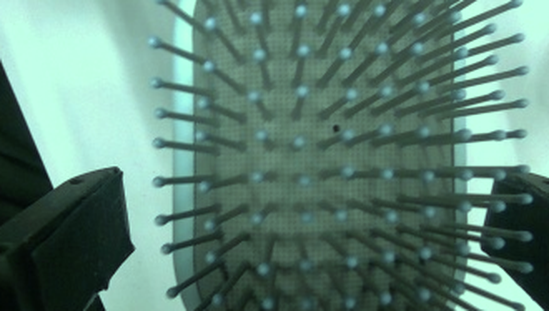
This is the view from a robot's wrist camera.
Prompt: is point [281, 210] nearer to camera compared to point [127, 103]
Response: yes

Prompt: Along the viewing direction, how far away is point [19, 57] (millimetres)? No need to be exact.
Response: 184 mm

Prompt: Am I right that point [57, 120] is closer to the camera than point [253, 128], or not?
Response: no

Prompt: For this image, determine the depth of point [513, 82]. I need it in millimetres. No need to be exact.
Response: 181 mm

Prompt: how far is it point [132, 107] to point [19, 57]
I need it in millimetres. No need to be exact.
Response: 62 mm

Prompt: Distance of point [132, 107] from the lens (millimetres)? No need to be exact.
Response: 186 mm

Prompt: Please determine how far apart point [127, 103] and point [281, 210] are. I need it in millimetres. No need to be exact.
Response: 122 mm

